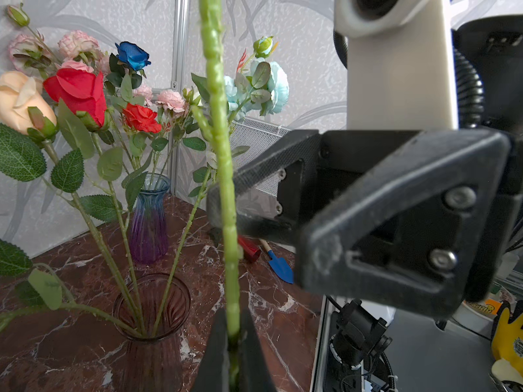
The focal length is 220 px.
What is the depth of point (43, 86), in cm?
21.4
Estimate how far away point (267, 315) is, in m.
0.557
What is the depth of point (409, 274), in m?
0.086
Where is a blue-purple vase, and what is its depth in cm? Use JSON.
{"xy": [149, 220], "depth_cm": 58.2}
